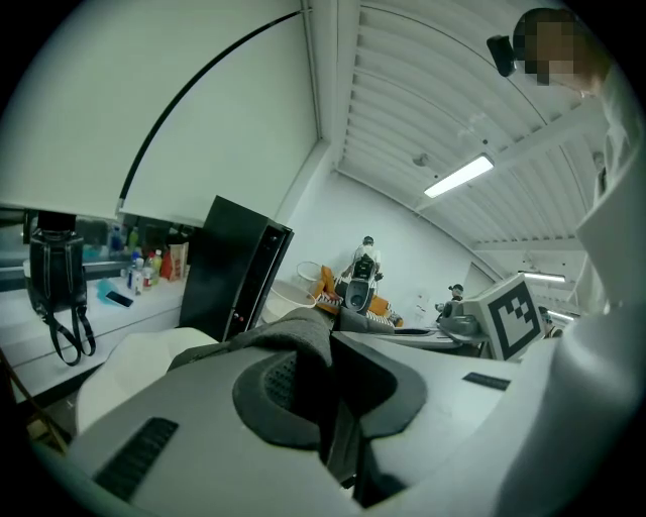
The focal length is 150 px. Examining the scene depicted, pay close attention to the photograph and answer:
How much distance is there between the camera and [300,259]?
2991 millimetres

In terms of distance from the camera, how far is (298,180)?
6.728 ft

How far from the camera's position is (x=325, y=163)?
2.31 m

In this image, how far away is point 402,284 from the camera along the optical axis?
9.670 feet

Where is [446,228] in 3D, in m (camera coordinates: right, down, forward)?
(2.744, -0.633, 2.820)

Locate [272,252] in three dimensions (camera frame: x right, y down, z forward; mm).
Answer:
(-366, -29, 1047)

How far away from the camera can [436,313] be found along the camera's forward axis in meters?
2.81

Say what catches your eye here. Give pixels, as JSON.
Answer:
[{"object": "seat", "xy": [127, 359]}]

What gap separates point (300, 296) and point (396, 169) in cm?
262.1

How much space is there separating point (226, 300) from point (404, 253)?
315.2 centimetres

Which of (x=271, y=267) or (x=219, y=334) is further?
(x=271, y=267)

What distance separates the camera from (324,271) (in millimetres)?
2691

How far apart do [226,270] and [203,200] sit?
56.8 centimetres

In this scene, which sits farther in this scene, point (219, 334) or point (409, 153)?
point (409, 153)

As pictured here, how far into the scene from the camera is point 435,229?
293.2cm

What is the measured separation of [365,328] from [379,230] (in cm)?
306.5

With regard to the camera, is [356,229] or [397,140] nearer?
[397,140]

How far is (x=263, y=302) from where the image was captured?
1082 millimetres
